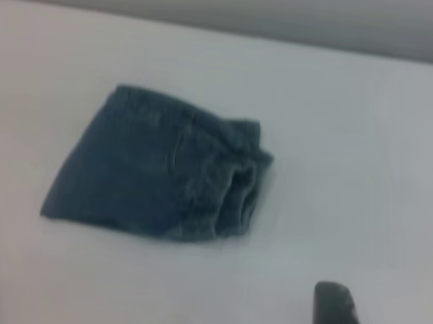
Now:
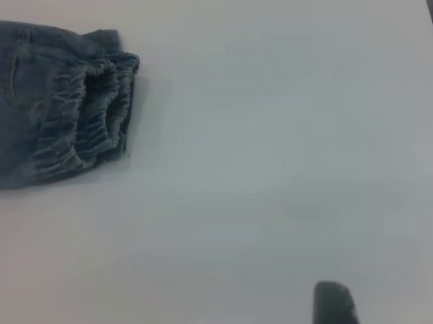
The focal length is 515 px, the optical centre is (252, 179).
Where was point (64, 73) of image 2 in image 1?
[218, 165]
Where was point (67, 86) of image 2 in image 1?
[218, 176]
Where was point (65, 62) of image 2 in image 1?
[219, 152]
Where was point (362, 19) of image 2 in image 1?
out of view
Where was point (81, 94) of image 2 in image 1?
[228, 187]
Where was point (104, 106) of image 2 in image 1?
[241, 198]
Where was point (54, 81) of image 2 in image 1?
[209, 167]
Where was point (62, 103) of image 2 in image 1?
[212, 189]
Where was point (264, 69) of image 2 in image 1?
[370, 183]
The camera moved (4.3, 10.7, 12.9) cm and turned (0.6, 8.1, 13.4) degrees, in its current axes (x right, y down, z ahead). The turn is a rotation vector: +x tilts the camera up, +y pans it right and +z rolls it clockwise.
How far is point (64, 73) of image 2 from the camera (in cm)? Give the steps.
In image 1: (218, 165)
Lens distortion: small
With the camera's turn undone = (218, 165) rotated by (-0.6, -8.1, -13.4) degrees = (143, 187)
Parallax in y = 187 - 73 = 114 px
Pixels from centre = 187 - 179 = 8 px
Depth = (focal length · move down - pixels from centre · move ahead) / parallax = (515 · 10.7 - 8 · 12.9) / 114 = (5510.5 - 103.2) / 114 = 5407.3 / 114 = 47.4 cm
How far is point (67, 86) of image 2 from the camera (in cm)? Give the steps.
In image 1: (218, 176)
Lens distortion: small
With the camera's turn undone = (218, 176) rotated by (-0.6, -8.1, -13.4) degrees = (145, 198)
Parallax in y = 198 - 86 = 112 px
Pixels from centre = 198 - 179 = 19 px
Depth = (focal length · move down - pixels from centre · move ahead) / parallax = (515 · 10.7 - 19 · 12.9) / 112 = (5510.5 - 245.1) / 112 = 5265.4 / 112 = 47.0 cm
